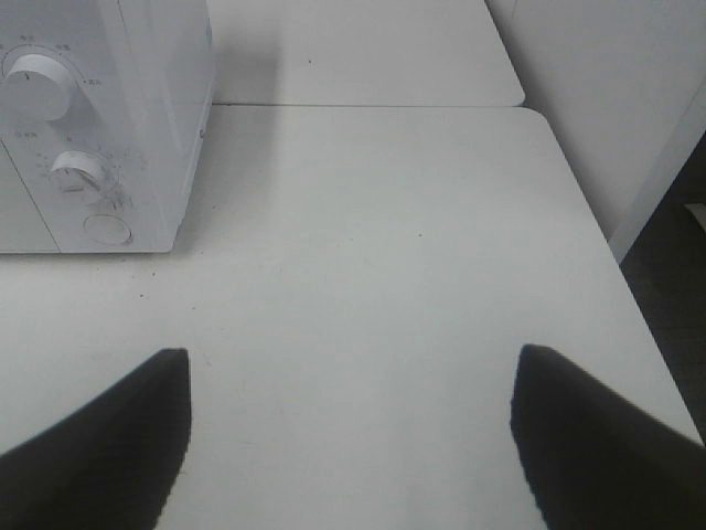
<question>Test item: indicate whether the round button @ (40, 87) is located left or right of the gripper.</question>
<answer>Left.</answer>
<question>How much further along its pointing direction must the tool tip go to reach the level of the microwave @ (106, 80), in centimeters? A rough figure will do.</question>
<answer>27 cm.</answer>
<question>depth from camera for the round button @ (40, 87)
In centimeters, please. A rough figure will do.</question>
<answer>33 cm.</answer>
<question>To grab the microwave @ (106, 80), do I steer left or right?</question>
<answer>Left.</answer>
